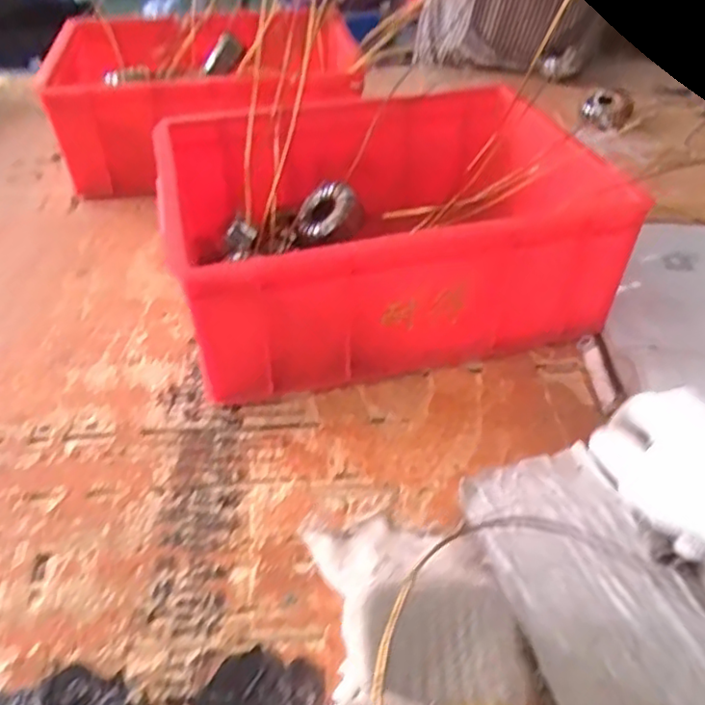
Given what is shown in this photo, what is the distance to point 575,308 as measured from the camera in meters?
0.598

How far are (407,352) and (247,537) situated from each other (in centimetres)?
22.1

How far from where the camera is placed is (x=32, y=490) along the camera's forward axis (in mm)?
500

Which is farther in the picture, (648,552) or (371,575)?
(648,552)

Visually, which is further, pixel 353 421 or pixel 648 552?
pixel 353 421

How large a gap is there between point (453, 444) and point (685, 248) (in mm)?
393

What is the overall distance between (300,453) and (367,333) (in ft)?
0.391

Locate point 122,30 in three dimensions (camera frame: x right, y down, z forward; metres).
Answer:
(-0.330, -0.463, 0.917)

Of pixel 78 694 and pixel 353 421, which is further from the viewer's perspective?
pixel 353 421

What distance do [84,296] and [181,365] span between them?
0.163m

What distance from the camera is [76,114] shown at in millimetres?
719

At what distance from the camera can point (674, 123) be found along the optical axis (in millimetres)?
948

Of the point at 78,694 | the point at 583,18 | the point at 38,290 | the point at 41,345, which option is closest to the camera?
the point at 78,694

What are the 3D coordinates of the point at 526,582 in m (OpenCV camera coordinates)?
(0.119, 0.158, 0.438)

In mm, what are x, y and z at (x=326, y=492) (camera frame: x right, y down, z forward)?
(-21, 110, 501)

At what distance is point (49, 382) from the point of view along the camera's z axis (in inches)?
23.23

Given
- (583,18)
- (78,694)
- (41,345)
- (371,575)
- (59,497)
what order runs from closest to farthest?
(371,575) < (78,694) < (59,497) < (41,345) < (583,18)

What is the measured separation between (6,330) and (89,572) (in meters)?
0.317

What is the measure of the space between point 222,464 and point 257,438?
0.122ft

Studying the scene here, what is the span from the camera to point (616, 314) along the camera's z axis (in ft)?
2.129

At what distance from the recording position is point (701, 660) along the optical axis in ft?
1.318

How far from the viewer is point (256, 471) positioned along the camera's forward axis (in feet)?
1.690

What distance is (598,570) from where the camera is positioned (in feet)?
1.461
